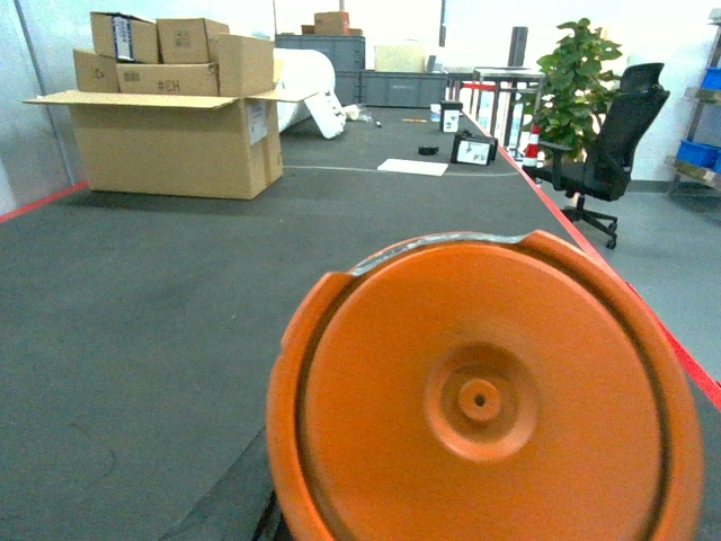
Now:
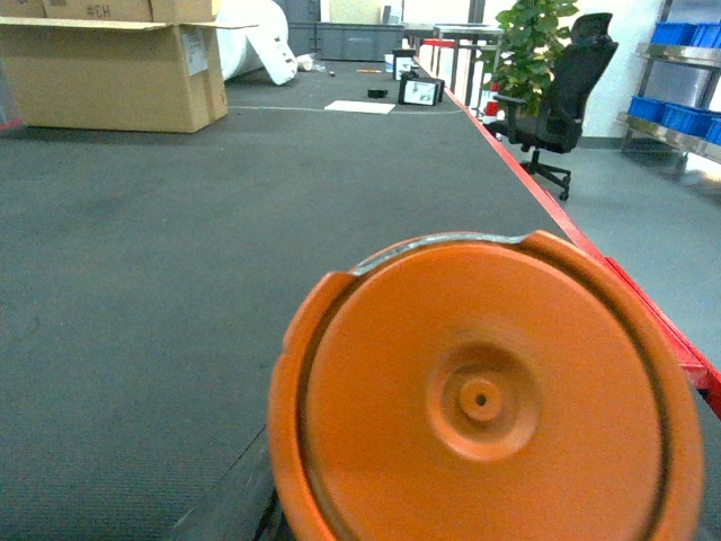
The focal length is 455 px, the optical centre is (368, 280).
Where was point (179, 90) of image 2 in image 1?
[241, 159]
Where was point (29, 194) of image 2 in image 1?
[99, 276]
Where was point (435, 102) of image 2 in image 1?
[488, 161]
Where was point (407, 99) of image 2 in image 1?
[460, 159]
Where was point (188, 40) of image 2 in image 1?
[251, 111]
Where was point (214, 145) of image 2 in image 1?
[273, 216]
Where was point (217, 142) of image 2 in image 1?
[276, 211]
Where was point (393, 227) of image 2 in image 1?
hidden
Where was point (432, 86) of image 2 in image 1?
[486, 146]
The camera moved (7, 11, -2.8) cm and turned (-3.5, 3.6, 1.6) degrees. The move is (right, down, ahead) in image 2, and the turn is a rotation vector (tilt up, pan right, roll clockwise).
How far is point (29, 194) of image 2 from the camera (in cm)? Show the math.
Same point in image 1: (99, 276)
Lens distortion: small
Corrected for the turn = (99, 276) rotated by (3.5, -3.6, -1.6) degrees = (58, 256)
Disparity in y = 256 − 194 = 62 px
Pixels from centre = 256 − 280 = -24 px
Depth = (focal length × move down − pixels from centre × move ahead) ÷ disparity = (455 × 11 − (-24) × (-2.8)) ÷ 62 = (5005 − 67.2) ÷ 62 = 4937.8 ÷ 62 = 79.6 cm
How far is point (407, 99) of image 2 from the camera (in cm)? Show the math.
Same point in image 1: (460, 159)
Lens distortion: small
Corrected for the turn = (460, 159) rotated by (3.5, -3.6, -1.6) degrees = (428, 128)
Disparity in y = 128 − 99 = 29 px
Pixels from centre = 128 − 280 = -152 px
Depth = (focal length × move down − pixels from centre × move ahead) ÷ disparity = (455 × 11 − (-152) × (-2.8)) ÷ 29 = (5005 − 425.6) ÷ 29 = 4579.4 ÷ 29 = 157.9 cm
